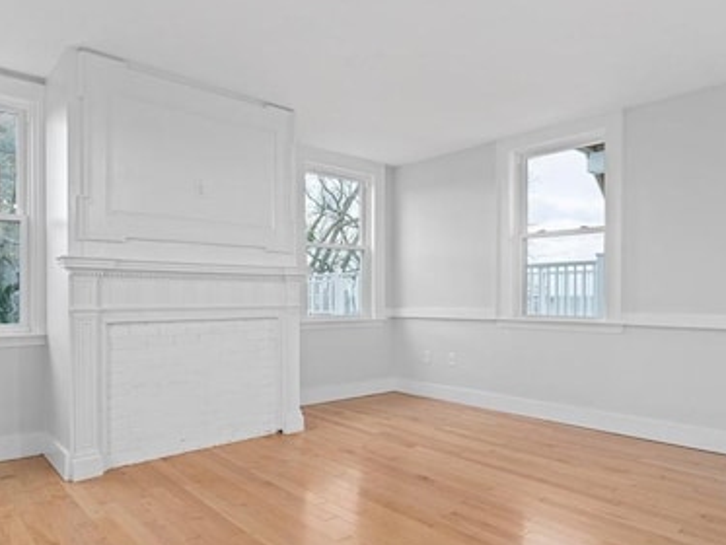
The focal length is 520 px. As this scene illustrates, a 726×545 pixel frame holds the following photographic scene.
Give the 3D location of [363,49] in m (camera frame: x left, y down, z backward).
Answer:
(0.01, -1.26, -3.03)

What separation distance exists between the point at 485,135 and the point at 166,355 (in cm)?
321

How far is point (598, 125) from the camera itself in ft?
13.5

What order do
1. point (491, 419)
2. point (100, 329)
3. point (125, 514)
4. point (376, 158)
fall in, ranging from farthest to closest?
1. point (376, 158)
2. point (491, 419)
3. point (100, 329)
4. point (125, 514)

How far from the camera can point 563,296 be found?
4.40 metres

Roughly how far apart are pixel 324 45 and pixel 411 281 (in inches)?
116

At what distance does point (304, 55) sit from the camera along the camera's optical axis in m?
3.09

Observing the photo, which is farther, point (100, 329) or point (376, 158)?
point (376, 158)

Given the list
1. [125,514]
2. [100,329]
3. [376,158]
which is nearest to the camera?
[125,514]

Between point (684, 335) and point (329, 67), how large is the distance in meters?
2.97

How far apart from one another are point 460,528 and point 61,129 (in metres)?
3.01

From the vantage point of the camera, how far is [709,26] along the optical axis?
2819 millimetres

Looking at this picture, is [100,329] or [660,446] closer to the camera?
[100,329]

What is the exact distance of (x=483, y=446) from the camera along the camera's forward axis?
349 centimetres

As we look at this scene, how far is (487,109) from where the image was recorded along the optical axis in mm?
4020

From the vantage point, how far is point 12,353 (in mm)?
3119

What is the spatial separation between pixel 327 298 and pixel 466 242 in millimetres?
1433

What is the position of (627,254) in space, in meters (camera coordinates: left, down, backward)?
(-1.95, -0.13, -3.97)

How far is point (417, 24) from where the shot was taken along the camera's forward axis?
275 cm

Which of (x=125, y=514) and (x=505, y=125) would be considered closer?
(x=125, y=514)

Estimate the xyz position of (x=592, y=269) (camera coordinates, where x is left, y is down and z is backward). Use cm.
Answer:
(-181, -1, -423)

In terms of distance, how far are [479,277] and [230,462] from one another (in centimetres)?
283

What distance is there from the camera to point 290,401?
3806mm
